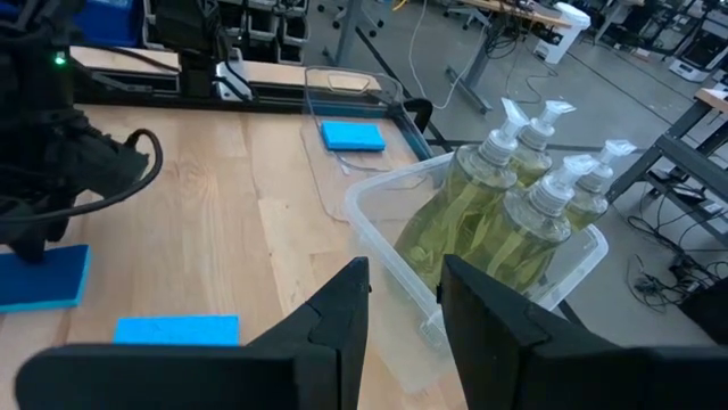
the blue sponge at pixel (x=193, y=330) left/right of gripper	left
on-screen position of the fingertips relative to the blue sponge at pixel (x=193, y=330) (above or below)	above
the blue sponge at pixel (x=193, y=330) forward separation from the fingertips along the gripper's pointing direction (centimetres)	18.1
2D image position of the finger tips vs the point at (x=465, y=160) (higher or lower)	lower
